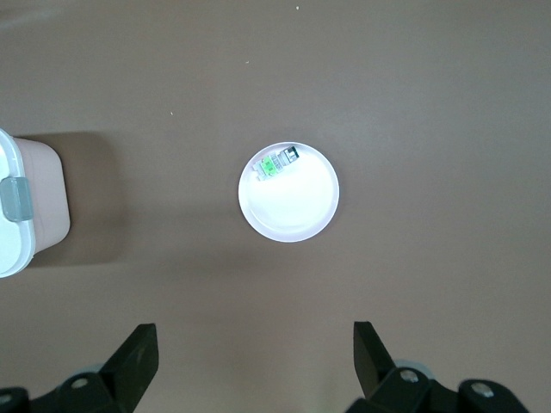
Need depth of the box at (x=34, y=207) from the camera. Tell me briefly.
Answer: In camera coordinates, the box at (x=34, y=207) has a depth of 20.8 in.
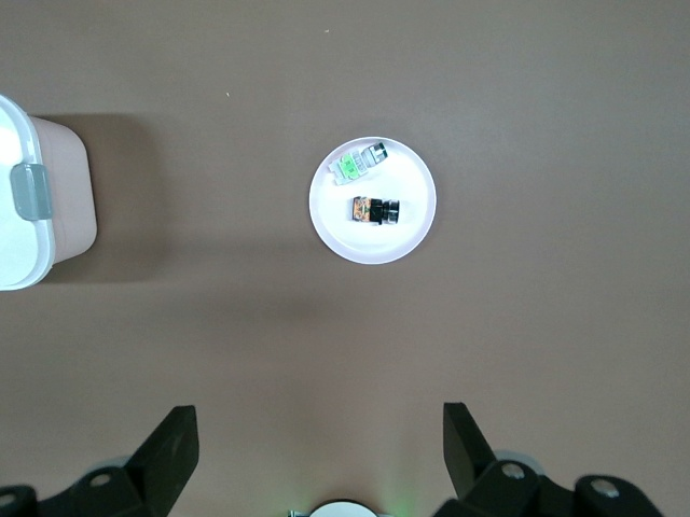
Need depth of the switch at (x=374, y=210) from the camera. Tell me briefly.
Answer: In camera coordinates, the switch at (x=374, y=210) has a depth of 24.5 in.
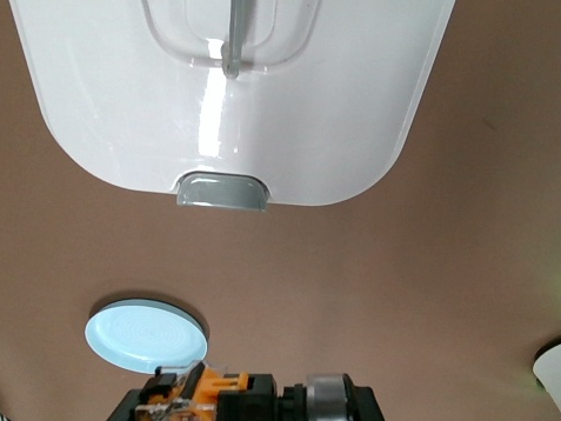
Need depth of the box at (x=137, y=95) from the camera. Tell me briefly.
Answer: In camera coordinates, the box at (x=137, y=95) has a depth of 11.1 in.
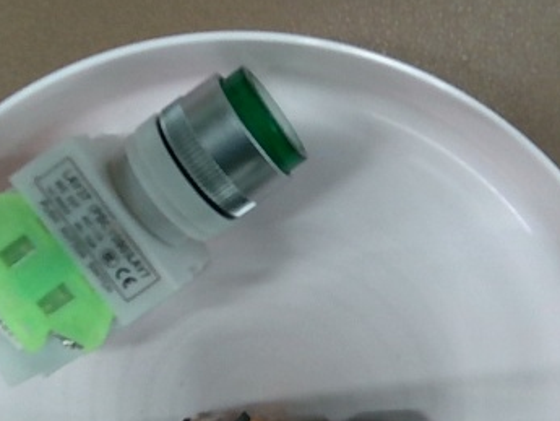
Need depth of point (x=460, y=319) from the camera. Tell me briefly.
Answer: In camera coordinates, point (x=460, y=319) has a depth of 5.9 in.
